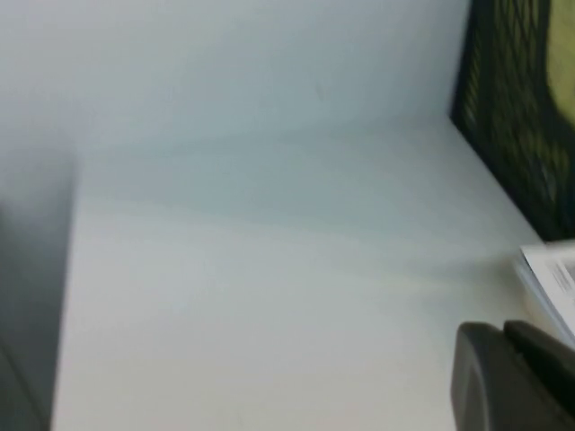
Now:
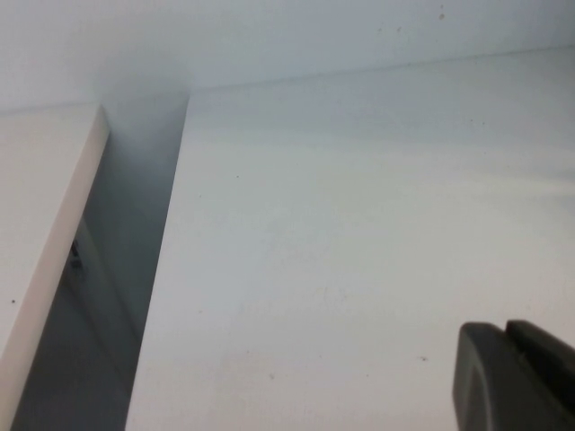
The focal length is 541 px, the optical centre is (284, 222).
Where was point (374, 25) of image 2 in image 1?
[261, 109]
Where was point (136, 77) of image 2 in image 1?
[23, 153]
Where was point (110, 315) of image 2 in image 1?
out of view
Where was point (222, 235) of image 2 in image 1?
[116, 341]
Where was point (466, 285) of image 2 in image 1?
[338, 390]
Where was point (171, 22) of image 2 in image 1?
[60, 104]
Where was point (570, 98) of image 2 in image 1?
[431, 186]
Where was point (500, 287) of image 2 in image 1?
[366, 391]
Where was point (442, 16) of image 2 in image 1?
[323, 102]
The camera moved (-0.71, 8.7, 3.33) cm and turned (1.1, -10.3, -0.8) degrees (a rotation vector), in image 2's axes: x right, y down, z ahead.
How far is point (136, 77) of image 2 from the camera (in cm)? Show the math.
Same point in image 1: (23, 153)
Lens distortion: small
Without the rotation = (23, 153) rotated by (-1.1, 10.3, 0.8) degrees = (136, 165)
Parallax in y = 165 - 77 = 88 px
Pixels from centre = 165 - 222 = -57 px
Depth = (focal length · move down - pixels from centre · move ahead) / parallax = (541 · 8.7 - (-57) · 3.33) / 88 = (4706.7 - (-189.81)) / 88 = 4896.51 / 88 = 55.6 cm
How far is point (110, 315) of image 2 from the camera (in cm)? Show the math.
Same point in image 1: out of view, so can't triangulate
Estimated depth ≈ 65.4 cm
